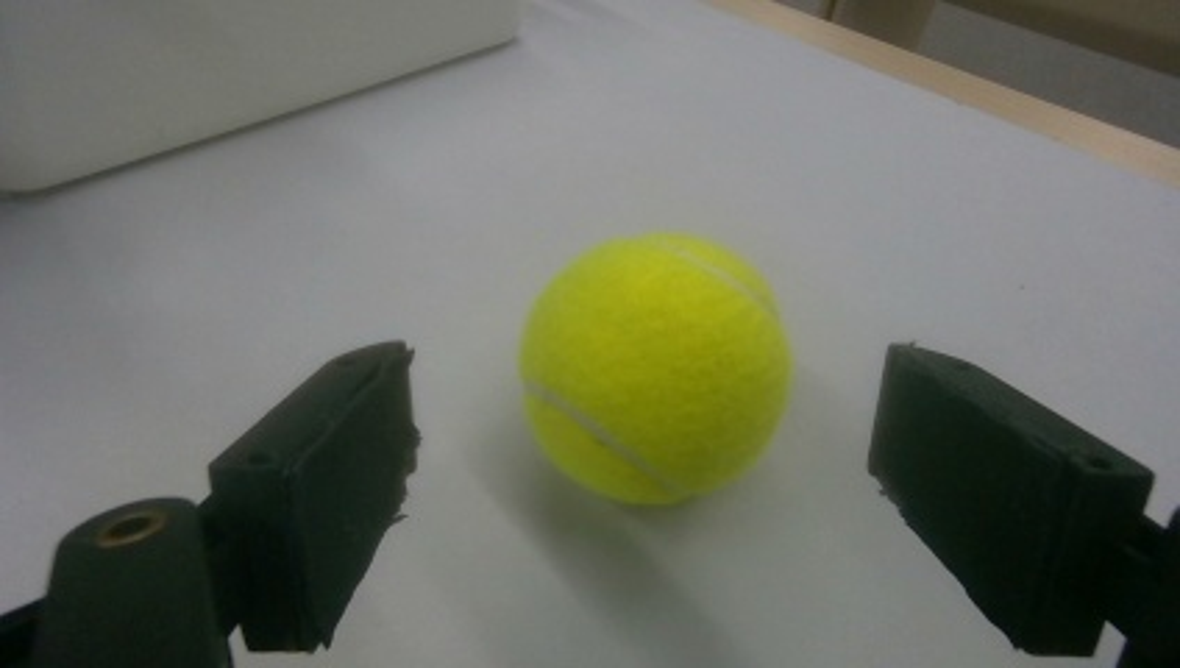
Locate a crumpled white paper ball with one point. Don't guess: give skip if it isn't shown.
skip
